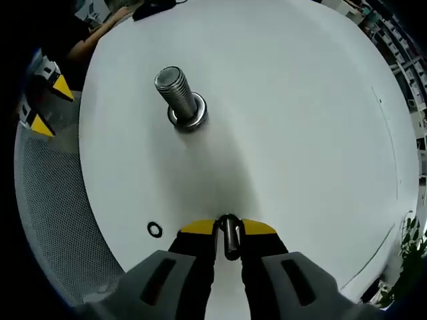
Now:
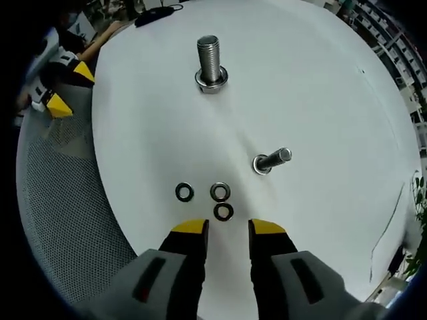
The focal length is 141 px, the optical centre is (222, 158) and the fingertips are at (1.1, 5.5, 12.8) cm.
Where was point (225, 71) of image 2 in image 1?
[206, 105]
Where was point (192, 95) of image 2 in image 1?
[167, 129]
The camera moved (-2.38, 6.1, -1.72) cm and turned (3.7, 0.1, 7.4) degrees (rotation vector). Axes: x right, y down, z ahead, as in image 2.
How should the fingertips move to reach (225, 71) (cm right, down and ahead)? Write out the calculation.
In image 1: (206, 105)
Lens distortion: too large to triangulate
Estimated depth ≈ 13.8 cm
Right of the camera ≈ 0.4 cm
Down from the camera ≈ -9.9 cm
Offset = (right, down, depth) - fingertips = (0.4, -9.9, 13.8) - (1.1, 5.5, 12.8) = (-0.7, -15.4, 1.0) cm
Between the fingers? no
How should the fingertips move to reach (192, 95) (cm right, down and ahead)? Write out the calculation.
In image 1: (167, 129)
Lens distortion: too large to triangulate
Estimated depth ≈ 15.2 cm
Right of the camera ≈ -3.5 cm
Down from the camera ≈ -7.5 cm
Offset = (right, down, depth) - fingertips = (-3.5, -7.5, 15.2) - (1.1, 5.5, 12.8) = (-4.6, -13.0, 2.4) cm
Between the fingers? no
